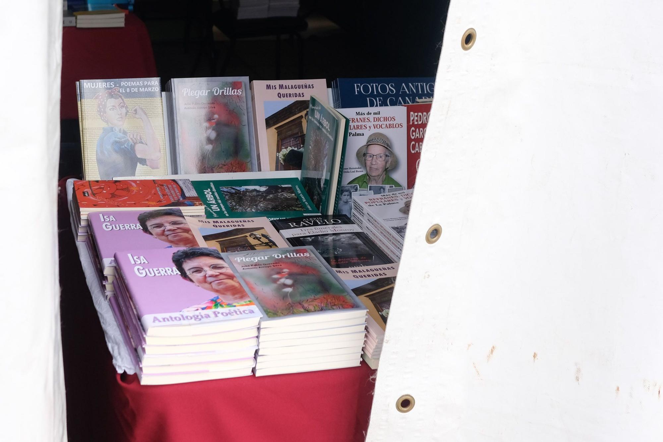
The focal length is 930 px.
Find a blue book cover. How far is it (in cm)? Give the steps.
Location: (381, 91)
Edges: (333, 94), (434, 87)
Size in pixels = √((434 − 333)² + (94 − 87)²) = 101 px
Physical size ≈ 16.3 cm
Distance = focal length × physical size ÷ size in pixels = 930 × 16.3 ÷ 101 = 150.1 cm
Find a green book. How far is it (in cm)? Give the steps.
Location: (254, 198)
Edges: (197, 194), (311, 202)
Size in pixels = √((311 − 197)² + (202 − 194)²) = 114 px
Physical size ≈ 17.0 cm
Distance = focal length × physical size ÷ size in pixels = 930 × 17.0 ÷ 114 = 138.7 cm
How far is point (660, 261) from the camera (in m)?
0.976
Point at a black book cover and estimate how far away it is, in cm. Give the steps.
Location: (332, 240)
Edges: (273, 220), (391, 259)
Size in pixels = √((391 − 273)² + (259 − 220)²) = 124 px
Physical size ≈ 17.1 cm
Distance = focal length × physical size ÷ size in pixels = 930 × 17.1 ÷ 124 = 128.3 cm
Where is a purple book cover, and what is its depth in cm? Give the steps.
Location: (183, 287)
Edges: (120, 272), (258, 309)
Size in pixels = √((258 − 120)² + (309 − 272)²) = 143 px
Physical size ≈ 16.2 cm
Distance = focal length × physical size ÷ size in pixels = 930 × 16.2 ÷ 143 = 105.4 cm
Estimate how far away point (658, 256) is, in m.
0.974
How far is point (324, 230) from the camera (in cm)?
130.9
